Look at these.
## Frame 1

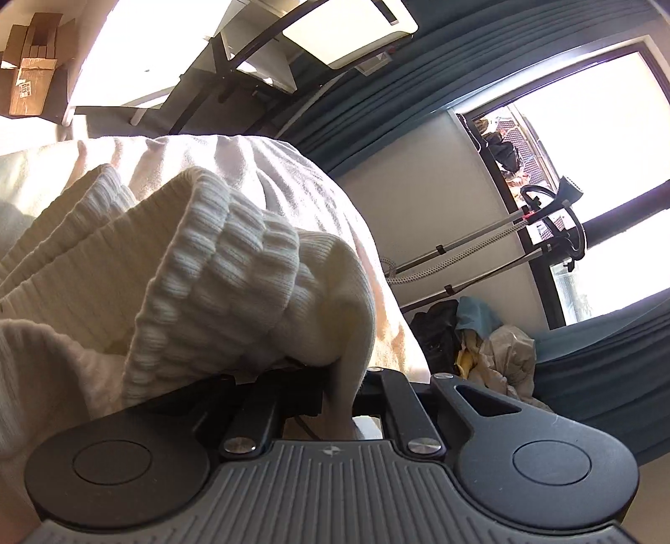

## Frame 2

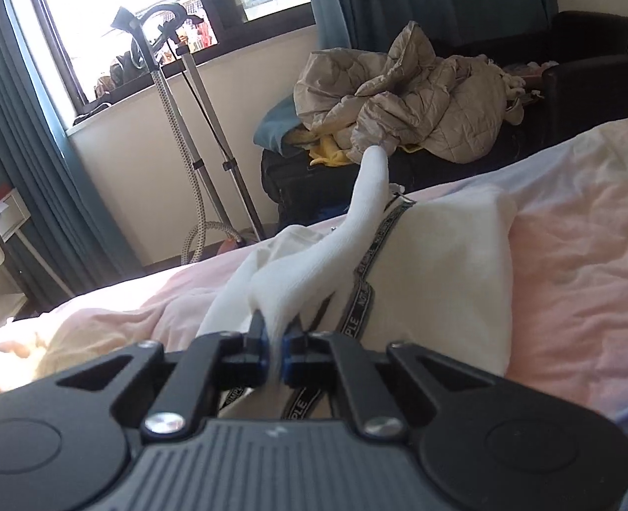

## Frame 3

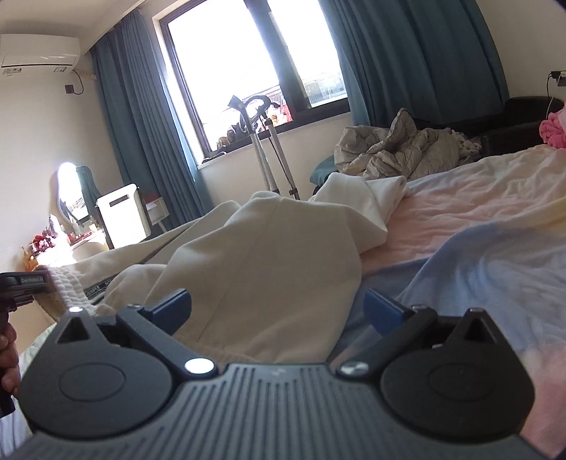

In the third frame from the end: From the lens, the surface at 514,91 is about 117.6 cm away.
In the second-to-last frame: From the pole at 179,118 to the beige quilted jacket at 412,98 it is 73.7 cm.
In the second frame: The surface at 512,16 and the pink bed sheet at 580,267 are 156.1 cm apart.
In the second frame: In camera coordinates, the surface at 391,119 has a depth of 94.7 cm.
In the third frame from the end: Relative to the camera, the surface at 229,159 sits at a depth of 25.9 cm.
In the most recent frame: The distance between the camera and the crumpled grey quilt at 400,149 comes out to 112.0 cm.
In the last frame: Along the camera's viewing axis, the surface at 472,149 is 105.2 cm out.
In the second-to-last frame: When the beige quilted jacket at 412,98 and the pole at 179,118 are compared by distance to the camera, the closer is the beige quilted jacket.
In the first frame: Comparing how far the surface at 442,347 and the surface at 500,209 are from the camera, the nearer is the surface at 442,347.
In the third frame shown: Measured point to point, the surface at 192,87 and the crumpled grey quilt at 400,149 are 165.1 cm apart.
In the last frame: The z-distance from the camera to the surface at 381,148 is 114.2 cm.
